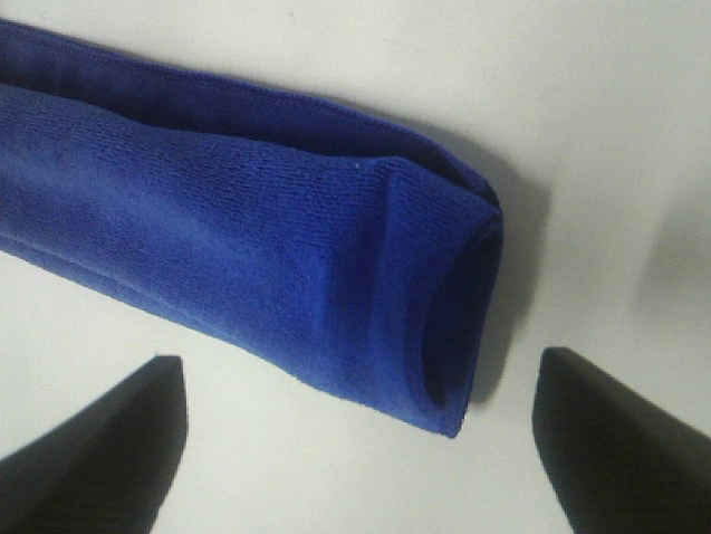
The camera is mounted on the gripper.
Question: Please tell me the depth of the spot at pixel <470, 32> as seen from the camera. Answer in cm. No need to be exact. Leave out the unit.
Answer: 15

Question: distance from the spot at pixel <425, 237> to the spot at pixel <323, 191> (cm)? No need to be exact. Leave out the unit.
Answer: 3

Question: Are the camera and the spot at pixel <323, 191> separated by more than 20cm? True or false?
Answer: False

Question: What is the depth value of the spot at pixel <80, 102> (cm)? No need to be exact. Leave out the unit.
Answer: 20

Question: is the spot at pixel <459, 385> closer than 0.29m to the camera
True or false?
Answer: True

